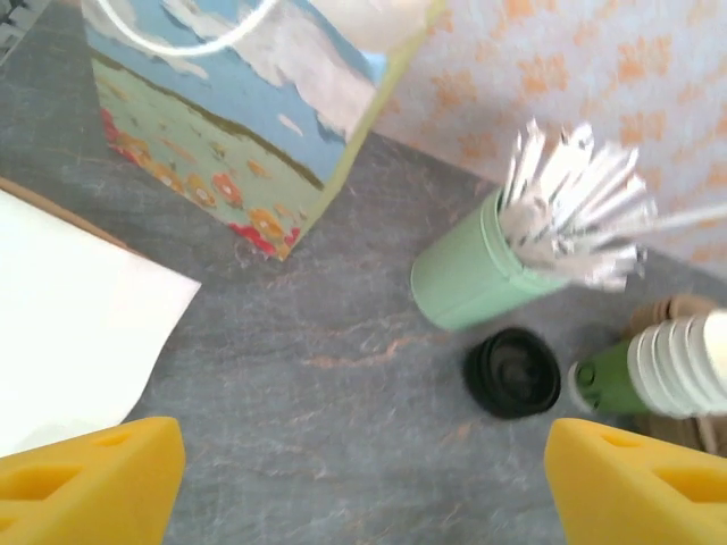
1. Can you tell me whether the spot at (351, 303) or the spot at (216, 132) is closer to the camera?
the spot at (216, 132)
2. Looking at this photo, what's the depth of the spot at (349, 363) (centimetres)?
45.0 cm
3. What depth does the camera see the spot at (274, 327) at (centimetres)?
43.6 cm
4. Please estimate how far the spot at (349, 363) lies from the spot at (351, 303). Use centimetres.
6.4 cm
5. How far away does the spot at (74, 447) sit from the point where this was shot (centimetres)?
7.6 cm
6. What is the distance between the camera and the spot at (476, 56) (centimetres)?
47.6 cm
